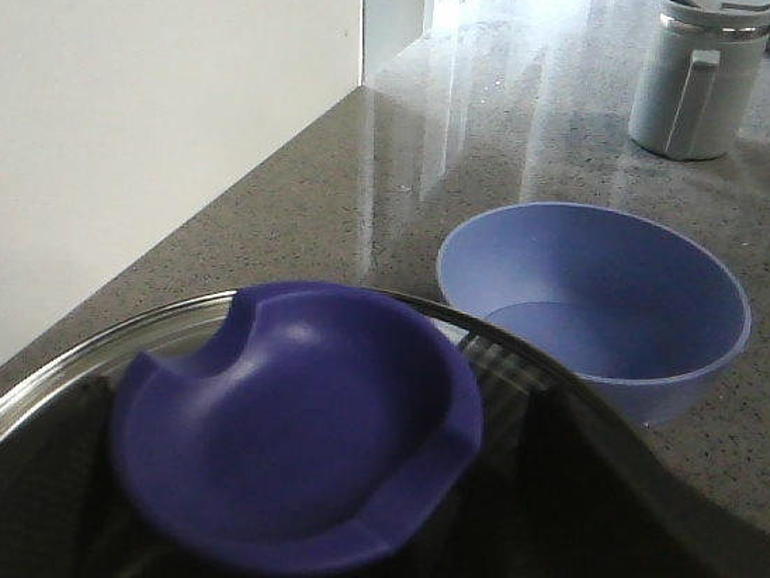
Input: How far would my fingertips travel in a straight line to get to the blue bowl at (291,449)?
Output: 0.8 centimeters.
